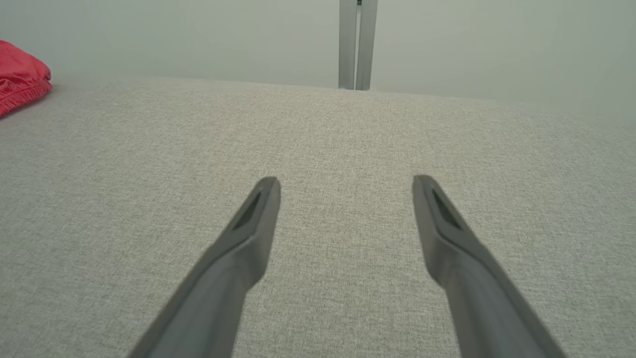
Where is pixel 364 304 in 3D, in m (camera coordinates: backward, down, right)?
(-0.207, 0.076, 0.029)

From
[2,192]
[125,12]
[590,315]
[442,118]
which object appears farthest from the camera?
[125,12]

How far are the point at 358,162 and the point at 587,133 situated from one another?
287 millimetres

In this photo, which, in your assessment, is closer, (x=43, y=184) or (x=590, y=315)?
(x=590, y=315)

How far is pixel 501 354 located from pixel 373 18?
2.349 ft

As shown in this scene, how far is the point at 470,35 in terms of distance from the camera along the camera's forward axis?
25.77 inches

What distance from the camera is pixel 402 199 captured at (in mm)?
272

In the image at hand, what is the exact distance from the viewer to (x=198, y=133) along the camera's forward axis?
0.349 meters

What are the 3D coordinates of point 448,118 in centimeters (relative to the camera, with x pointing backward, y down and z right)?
(-38.9, -7.2, 15.7)

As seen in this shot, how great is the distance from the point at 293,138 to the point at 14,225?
0.234 meters

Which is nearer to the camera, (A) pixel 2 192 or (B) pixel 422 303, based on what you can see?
(B) pixel 422 303

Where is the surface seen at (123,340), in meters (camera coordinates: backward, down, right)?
(-0.196, 0.091, -0.110)

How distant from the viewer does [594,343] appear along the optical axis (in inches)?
7.39

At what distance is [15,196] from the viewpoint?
0.922 feet

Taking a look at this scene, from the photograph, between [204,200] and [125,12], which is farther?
[125,12]

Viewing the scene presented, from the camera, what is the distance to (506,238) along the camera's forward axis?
242mm

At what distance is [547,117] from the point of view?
1.320 feet

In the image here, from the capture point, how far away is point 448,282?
0.080 m

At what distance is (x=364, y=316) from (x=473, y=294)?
0.477ft

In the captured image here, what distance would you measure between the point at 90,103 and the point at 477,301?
0.481 metres

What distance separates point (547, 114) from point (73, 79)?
2.198 ft

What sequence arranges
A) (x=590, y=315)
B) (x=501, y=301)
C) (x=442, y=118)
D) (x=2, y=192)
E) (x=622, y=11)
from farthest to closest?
(x=622, y=11) → (x=442, y=118) → (x=2, y=192) → (x=590, y=315) → (x=501, y=301)

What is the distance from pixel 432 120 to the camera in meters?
0.380
